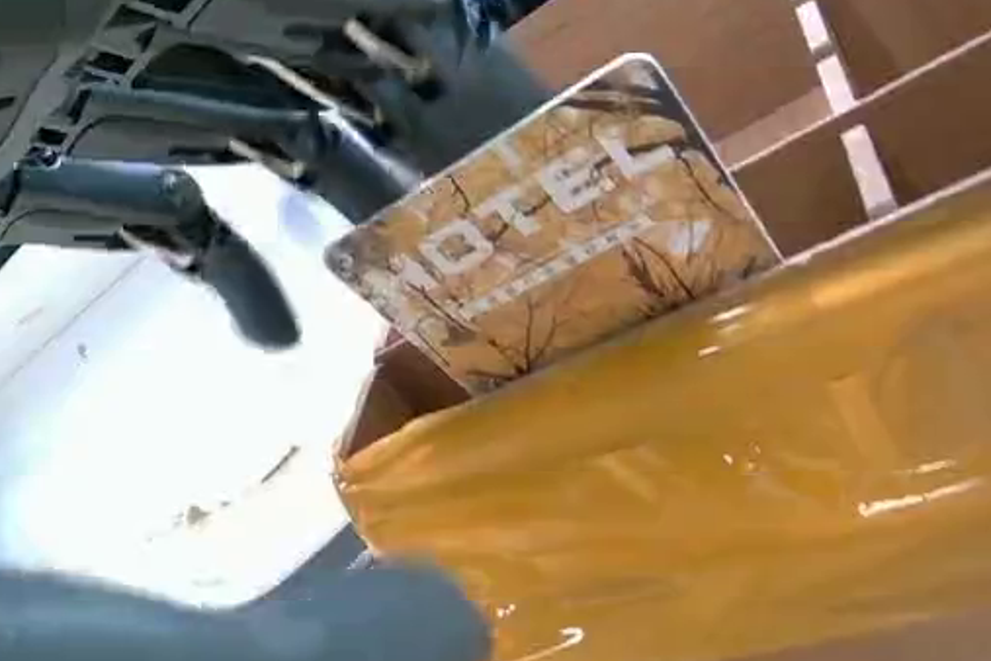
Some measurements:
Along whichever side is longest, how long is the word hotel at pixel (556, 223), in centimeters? 5.4 cm
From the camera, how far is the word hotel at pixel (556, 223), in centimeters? 11.7 cm
